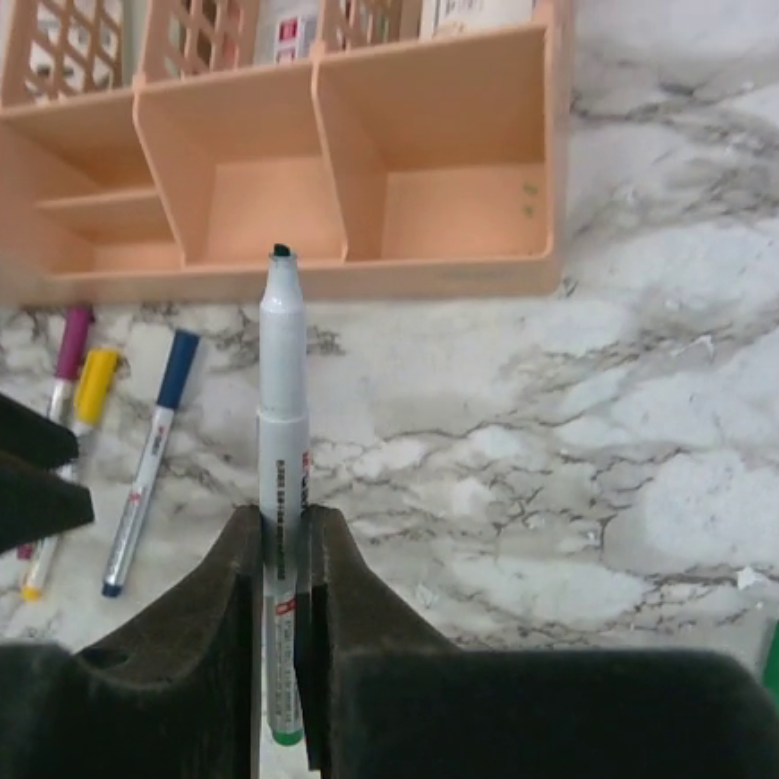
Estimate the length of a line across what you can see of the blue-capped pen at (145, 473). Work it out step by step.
Real span ~ 14.0 cm
Endpoints: (108, 597), (188, 331)
Span in the image = sqrt((188 - 108)**2 + (597 - 331)**2) = 278 px
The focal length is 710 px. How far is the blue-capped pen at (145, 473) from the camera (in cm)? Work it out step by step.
Distance from the camera = focal length * real span / span in the image = 710 * 14.0 / 278 = 35.8 cm
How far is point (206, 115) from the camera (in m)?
0.30
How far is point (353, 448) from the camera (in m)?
0.33
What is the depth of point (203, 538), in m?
0.35
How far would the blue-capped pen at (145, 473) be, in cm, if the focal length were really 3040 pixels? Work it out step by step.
Distance from the camera = focal length * real span / span in the image = 3040 * 14.0 / 278 = 153.1 cm
